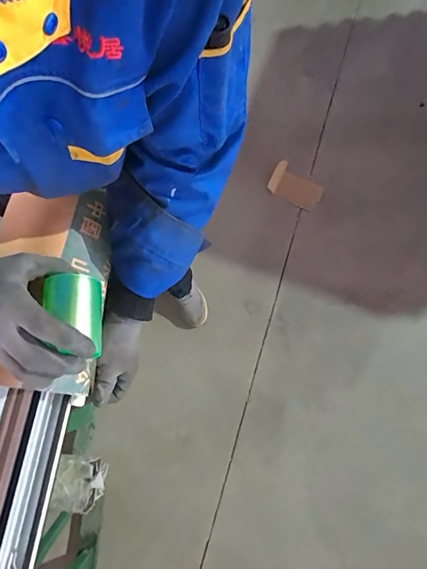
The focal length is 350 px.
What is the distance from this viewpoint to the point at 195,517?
1202 mm

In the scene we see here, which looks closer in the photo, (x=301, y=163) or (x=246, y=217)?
(x=246, y=217)

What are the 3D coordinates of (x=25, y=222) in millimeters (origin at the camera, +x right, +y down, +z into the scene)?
(-216, -71, 402)

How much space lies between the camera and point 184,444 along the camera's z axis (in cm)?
120.6

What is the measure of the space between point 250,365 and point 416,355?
1.831 ft

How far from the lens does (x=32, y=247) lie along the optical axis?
407 mm

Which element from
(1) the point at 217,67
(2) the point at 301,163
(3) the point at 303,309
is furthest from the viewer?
(2) the point at 301,163

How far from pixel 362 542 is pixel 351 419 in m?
0.426

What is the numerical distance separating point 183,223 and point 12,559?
41.1 centimetres

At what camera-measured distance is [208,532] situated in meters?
1.175

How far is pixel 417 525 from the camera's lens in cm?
117.0

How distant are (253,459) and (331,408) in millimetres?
325

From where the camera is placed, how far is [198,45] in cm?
23.4

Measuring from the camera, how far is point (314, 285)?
142.7 cm

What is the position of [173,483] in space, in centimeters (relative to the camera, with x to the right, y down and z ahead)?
(-13.3, 66.4, 116.6)

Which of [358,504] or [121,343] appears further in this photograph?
[358,504]

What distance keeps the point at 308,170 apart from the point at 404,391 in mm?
1009

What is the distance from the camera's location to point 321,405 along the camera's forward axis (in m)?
1.240

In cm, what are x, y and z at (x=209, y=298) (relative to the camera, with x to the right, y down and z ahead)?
(-1.7, 5.3, 134.2)

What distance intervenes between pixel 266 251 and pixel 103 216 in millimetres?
962

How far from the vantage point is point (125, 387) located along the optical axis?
1.591 feet

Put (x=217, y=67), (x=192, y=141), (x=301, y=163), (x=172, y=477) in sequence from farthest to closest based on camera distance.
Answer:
(x=301, y=163)
(x=172, y=477)
(x=192, y=141)
(x=217, y=67)
